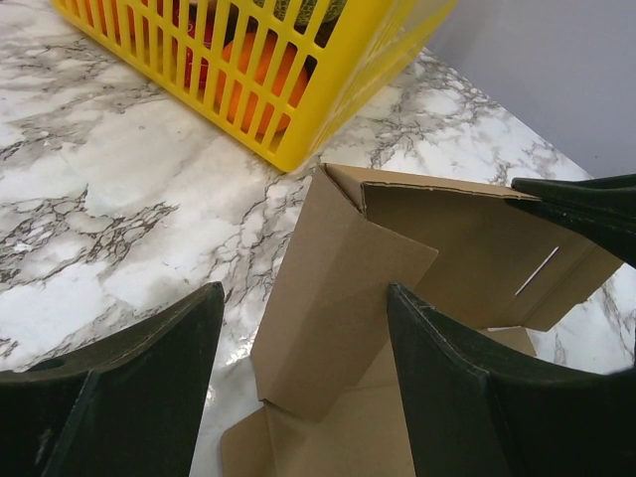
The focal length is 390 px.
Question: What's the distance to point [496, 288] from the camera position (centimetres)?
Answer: around 25.7 centimetres

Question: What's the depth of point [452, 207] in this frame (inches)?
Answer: around 7.5 inches

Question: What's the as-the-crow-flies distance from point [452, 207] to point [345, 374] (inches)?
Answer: around 3.7 inches

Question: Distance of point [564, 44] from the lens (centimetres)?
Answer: around 57.7 centimetres

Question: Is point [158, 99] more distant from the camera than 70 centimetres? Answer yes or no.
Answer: no

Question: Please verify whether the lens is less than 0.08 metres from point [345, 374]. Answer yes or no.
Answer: no

